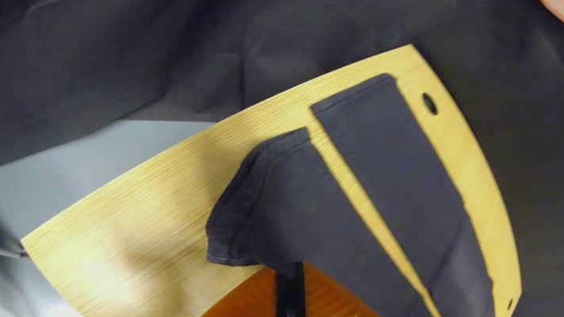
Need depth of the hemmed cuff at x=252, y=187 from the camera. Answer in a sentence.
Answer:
The hemmed cuff at x=252, y=187 sits 8.3 in from the camera.
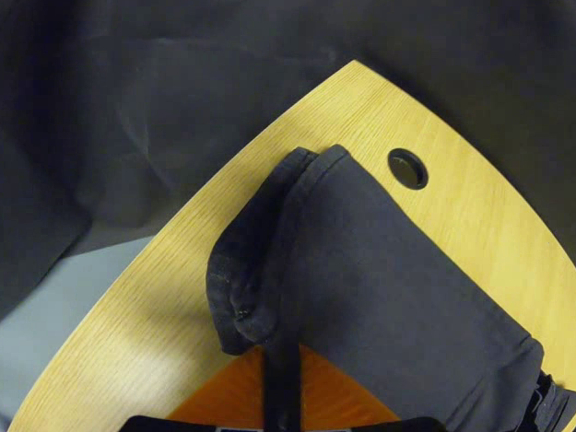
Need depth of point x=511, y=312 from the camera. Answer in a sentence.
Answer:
Point x=511, y=312 sits 10.6 in from the camera.
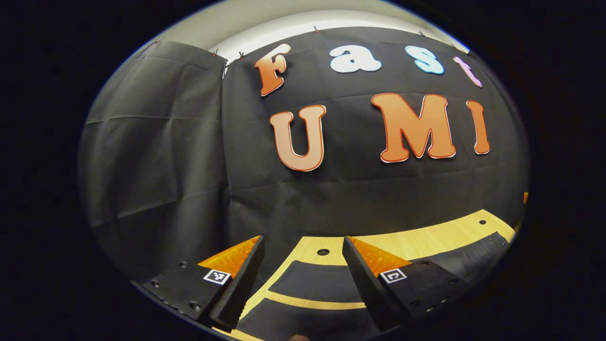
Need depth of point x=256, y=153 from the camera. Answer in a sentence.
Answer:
Point x=256, y=153 sits 27.9 in from the camera.
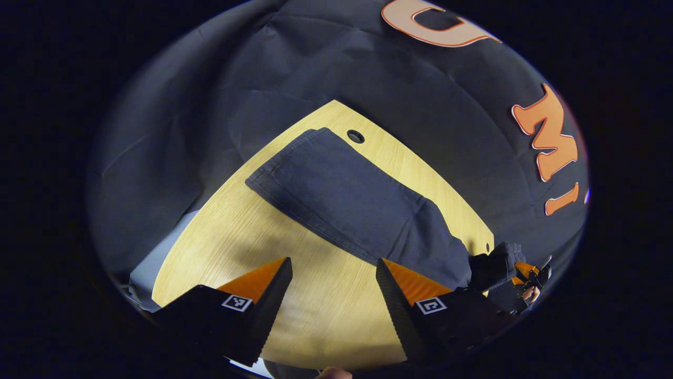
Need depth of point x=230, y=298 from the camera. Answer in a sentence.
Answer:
Point x=230, y=298 sits 2.4 in from the camera.
